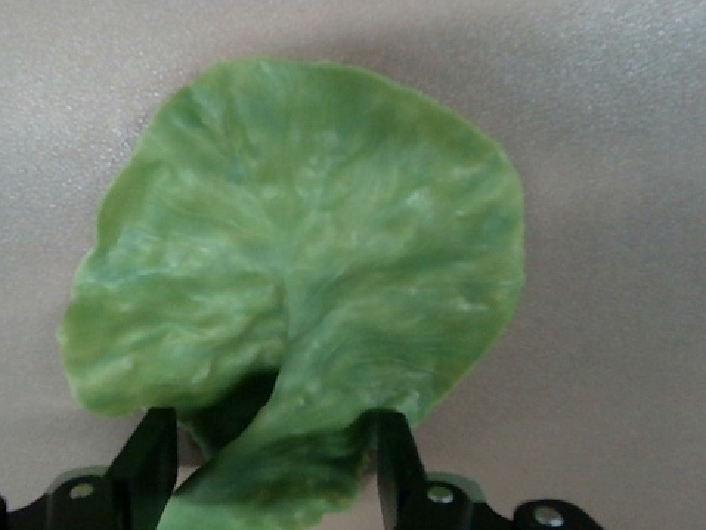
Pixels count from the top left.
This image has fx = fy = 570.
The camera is 14.5 centimetres above the table.
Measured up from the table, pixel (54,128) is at 0.0 centimetres.
